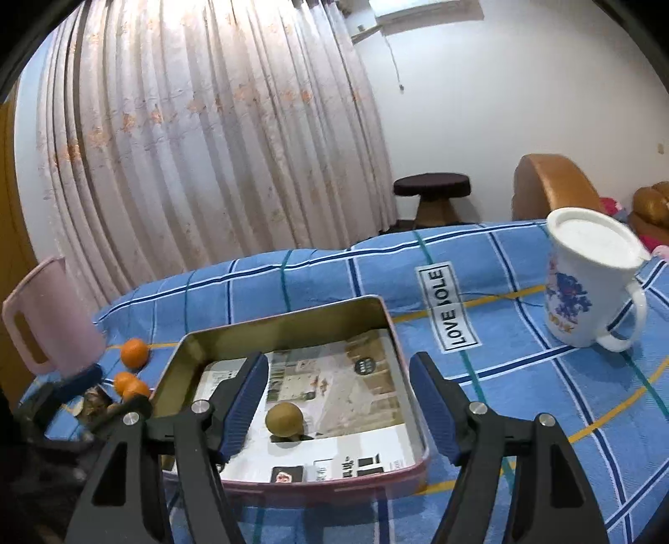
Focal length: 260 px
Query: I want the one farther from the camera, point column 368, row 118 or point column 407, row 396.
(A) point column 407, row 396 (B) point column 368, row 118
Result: (B)
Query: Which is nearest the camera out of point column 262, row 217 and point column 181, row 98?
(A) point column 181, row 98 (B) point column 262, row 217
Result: (A)
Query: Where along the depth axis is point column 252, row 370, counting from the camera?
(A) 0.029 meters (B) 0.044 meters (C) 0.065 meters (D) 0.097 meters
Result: (D)
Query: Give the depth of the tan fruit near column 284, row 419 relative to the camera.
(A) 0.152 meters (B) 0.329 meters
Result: (A)
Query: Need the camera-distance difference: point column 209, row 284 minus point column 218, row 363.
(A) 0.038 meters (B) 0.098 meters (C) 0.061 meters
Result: (C)
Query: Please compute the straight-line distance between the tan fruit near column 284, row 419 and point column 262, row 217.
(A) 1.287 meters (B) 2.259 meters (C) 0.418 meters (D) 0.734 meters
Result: (A)
